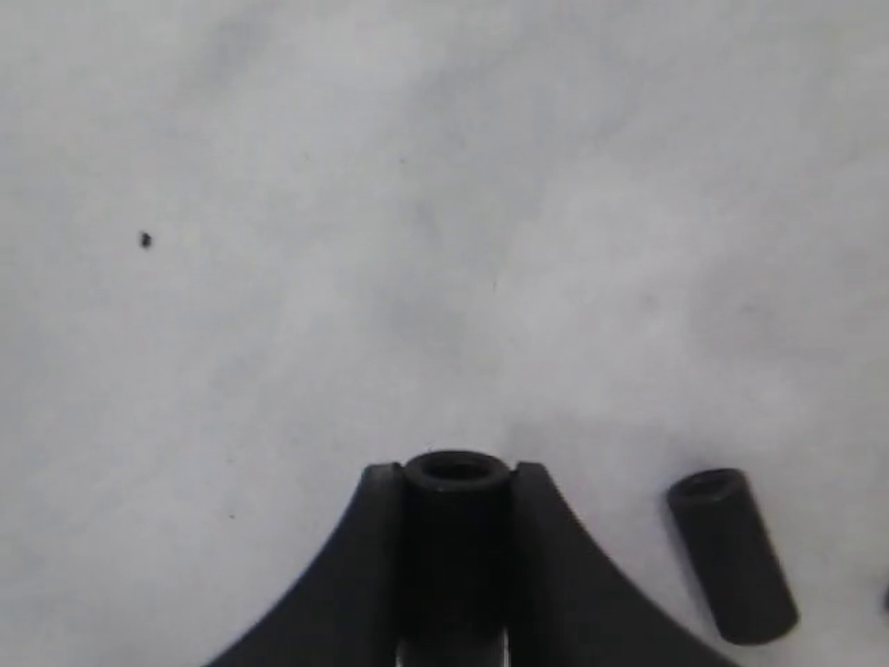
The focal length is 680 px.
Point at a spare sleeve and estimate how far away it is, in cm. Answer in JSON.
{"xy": [731, 553], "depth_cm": 13.2}
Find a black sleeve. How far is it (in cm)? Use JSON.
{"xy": [456, 556], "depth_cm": 10.0}
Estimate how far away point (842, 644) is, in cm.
14.5
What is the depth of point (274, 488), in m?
0.15
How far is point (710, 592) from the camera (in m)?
0.14
